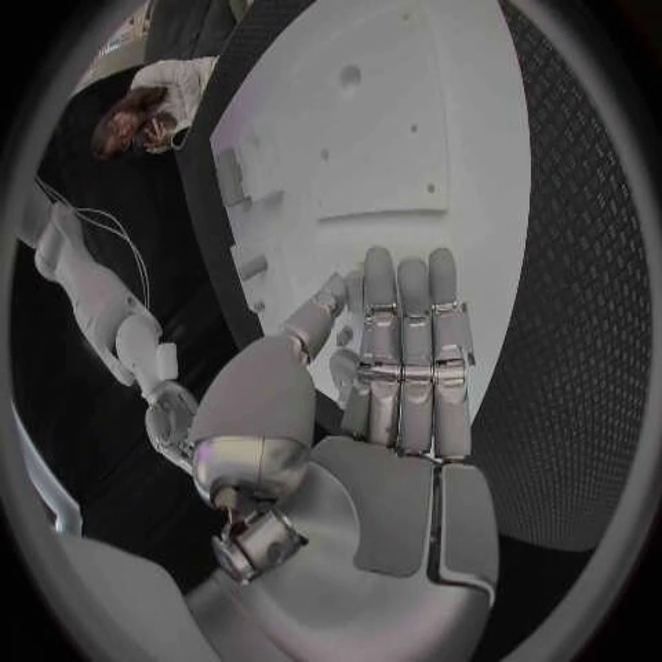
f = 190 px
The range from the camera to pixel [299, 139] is 0.129 m.
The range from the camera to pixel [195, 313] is 1.037 m.
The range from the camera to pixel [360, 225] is 0.141 m.
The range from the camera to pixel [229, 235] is 0.308 m.
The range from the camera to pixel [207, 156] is 0.247 m.
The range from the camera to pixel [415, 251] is 0.122 m.
